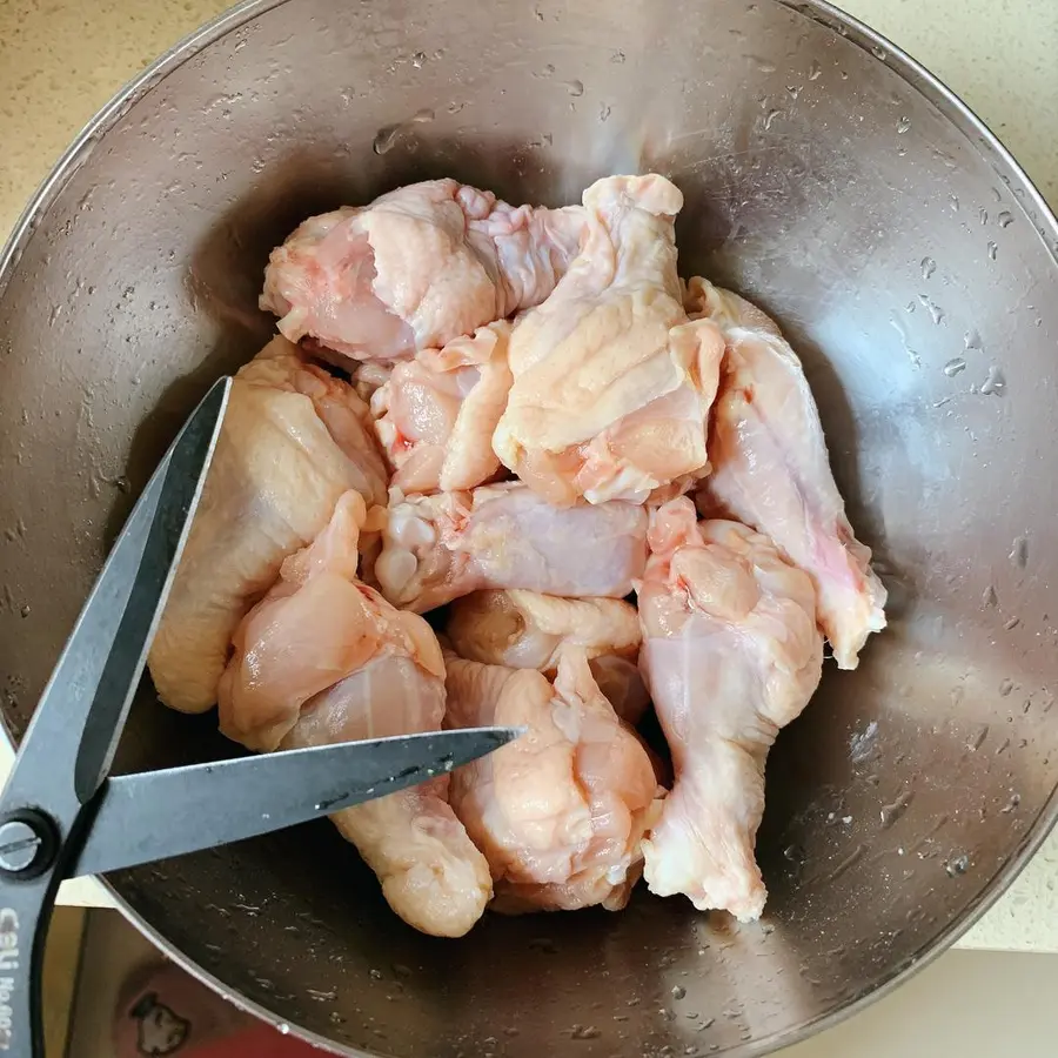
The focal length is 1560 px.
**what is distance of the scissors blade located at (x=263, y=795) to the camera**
12.3 in

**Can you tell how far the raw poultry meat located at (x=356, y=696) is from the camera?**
14.1 in

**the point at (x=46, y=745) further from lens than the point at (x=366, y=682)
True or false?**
false

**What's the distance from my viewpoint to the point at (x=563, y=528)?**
15.4 in

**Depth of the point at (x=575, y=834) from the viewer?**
14.0 in

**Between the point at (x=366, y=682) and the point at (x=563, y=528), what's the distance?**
2.6 in

